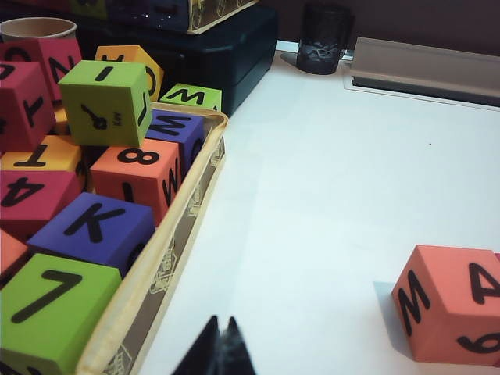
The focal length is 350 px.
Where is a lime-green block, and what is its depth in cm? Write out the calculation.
Location: (106, 103)
Endpoints: (105, 61), (105, 144)
Size in the image = 144 − 61 = 83 px
Physical size ≈ 6.5 cm
Depth = focal length × physical size / size in the image = 350 × 6.5 / 83 = 27.4 cm
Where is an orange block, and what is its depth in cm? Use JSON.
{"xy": [143, 176], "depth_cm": 25.1}
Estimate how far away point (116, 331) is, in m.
0.163
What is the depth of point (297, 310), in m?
0.240
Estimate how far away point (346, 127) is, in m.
0.464
